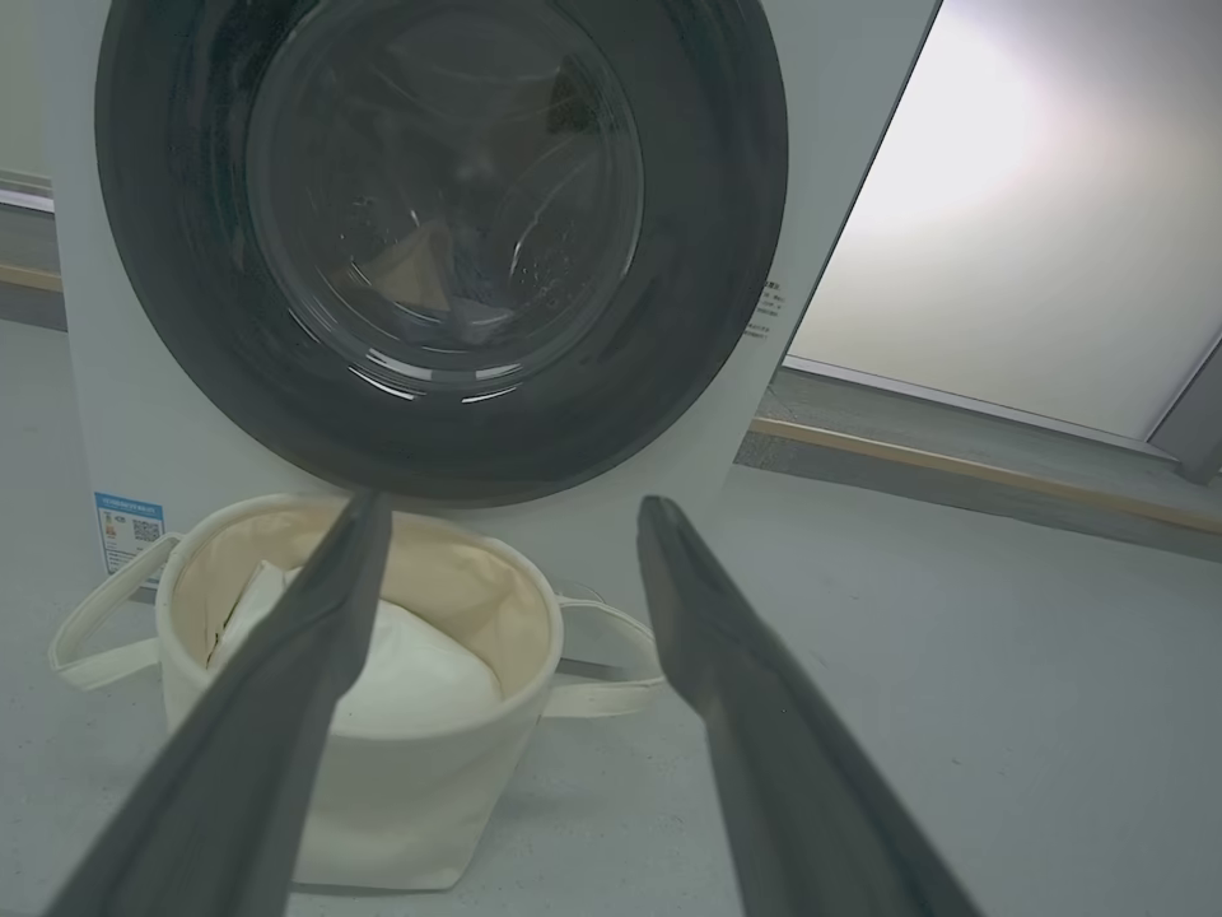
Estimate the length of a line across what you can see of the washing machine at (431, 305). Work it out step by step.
Actual span ≈ 60.0 cm
Edges: (66, 305), (803, 305)
Span in pixels = 803 − 66 = 737 px
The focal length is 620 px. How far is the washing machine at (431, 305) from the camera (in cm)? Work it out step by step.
Distance = focal length × actual span / span in pixels = 620 × 60.0 / 737 = 50.5 cm
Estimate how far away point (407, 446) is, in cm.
53.6
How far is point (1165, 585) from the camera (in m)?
1.283
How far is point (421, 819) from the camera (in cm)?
44.6
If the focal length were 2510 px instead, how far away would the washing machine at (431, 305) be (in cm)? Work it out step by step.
Distance = focal length × actual span / span in pixels = 2510 × 60.0 / 737 = 204.3 cm
